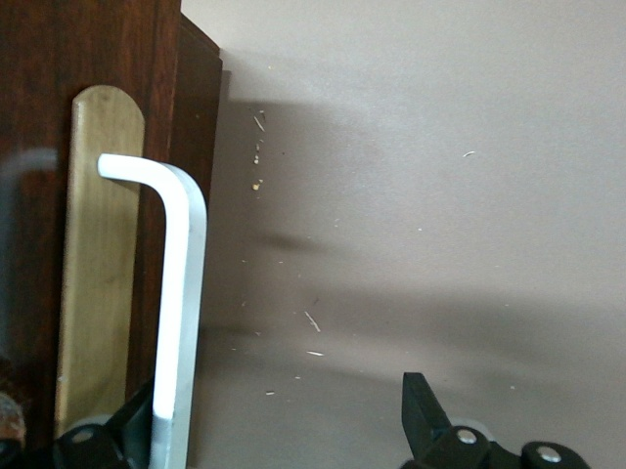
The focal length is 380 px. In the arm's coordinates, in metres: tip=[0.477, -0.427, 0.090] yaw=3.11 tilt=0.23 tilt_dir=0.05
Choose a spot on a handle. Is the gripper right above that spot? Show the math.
Handle: at (180, 292)
Going straight down, the gripper lands at: (334, 313)
Gap right in the image ≈ -0.018 m
Gap up in the image ≈ 0.052 m
Image right, in the arm's axes = (cos(yaw), sin(yaw)) = (cos(3.11), sin(3.11)) = (-1.000, 0.032)
Image up, in the arm's axes = (-sin(yaw), cos(yaw)) = (-0.032, -1.000)
Move = gap right * image right + gap up * image up = -0.018 * (-1.000, 0.032) + 0.052 * (-0.032, -1.000) = (0.016, -0.053) m
Goal = tip + move = (0.477, -0.427) + (0.016, -0.053) = (0.493, -0.480) m
Distance to move = sqrt(0.016^2 + (-0.053)^2) = 0.055 m
Lined up (within 0.02 m)? 0.055 >= 0.02, so no
